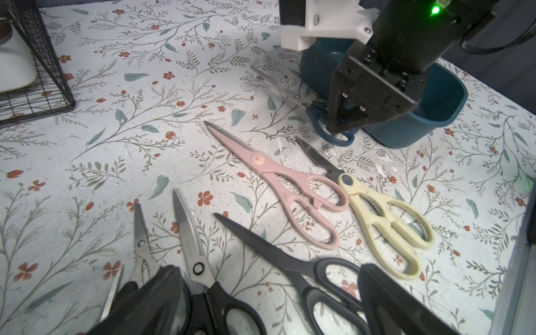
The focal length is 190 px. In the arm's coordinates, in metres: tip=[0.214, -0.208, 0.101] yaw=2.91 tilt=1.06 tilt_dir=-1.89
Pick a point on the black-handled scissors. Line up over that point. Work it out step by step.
Black-handled scissors: pixel (294, 268)
Spot straight below the gripper: (253, 284)
Error right in the picture ≈ 0.039 m
Error up in the picture ≈ 0.012 m
Picture right, in the arm's axes = (cos(yaw), sin(yaw)) = (cos(2.91), sin(2.91)) = (-0.973, 0.230)
Picture up, in the arm's axes = (-sin(yaw), cos(yaw)) = (-0.230, -0.973)
Move = error right · picture right + error up · picture up = 0.039 · (-0.973, 0.230) + 0.012 · (-0.230, -0.973) = (-0.041, -0.003) m
Target = tip + move = (0.214, -0.208) + (-0.041, -0.003) = (0.173, -0.211) m
Length of the move = √((-0.041)² + (-0.003)²) = 0.041 m
Lined up to begin with (within 0.02 m)? 0.041 ≥ 0.02, so no
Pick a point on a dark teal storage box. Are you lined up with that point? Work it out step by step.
Dark teal storage box: pixel (438, 109)
Spot straight below the gripper: (253, 284)
Error right in the picture ≈ 0.287 m
Error up in the picture ≈ 0.225 m
Picture right, in the arm's axes = (cos(yaw), sin(yaw)) = (cos(2.91), sin(2.91)) = (-0.973, 0.230)
Picture up, in the arm's axes = (-sin(yaw), cos(yaw)) = (-0.230, -0.973)
Move = error right · picture right + error up · picture up = 0.287 · (-0.973, 0.230) + 0.225 · (-0.230, -0.973) = (-0.331, -0.153) m
Target = tip + move = (0.214, -0.208) + (-0.331, -0.153) = (-0.117, -0.361) m
Length of the move = √((-0.331)² + (-0.153)²) = 0.365 m
Lined up (within 0.02 m)? 0.365 ≥ 0.02, so no
